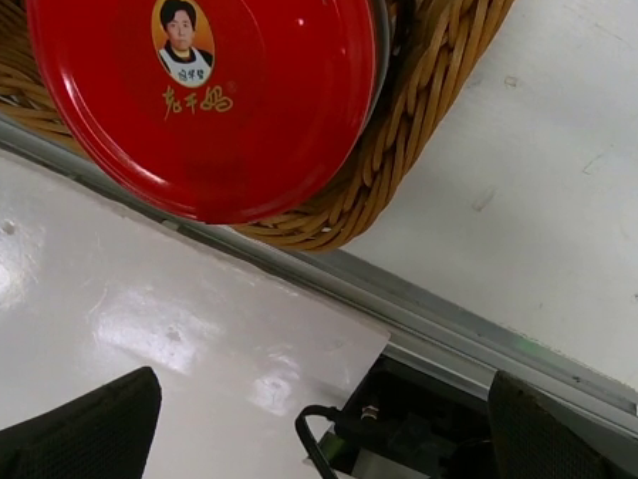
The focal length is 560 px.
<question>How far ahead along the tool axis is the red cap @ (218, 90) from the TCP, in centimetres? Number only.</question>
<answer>1.5</answer>
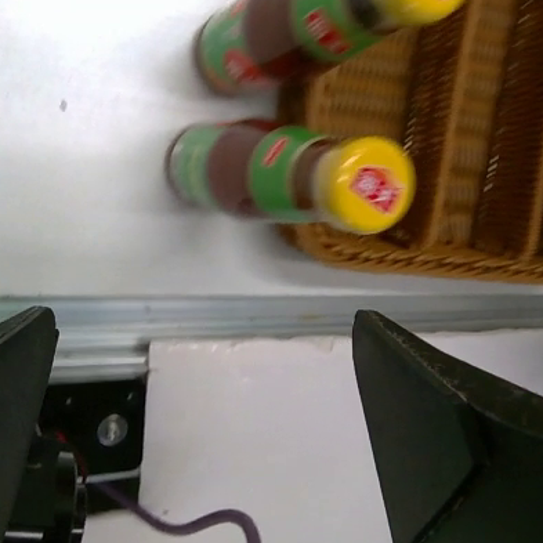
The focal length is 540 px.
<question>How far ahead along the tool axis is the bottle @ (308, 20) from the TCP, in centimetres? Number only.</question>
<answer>13.2</answer>
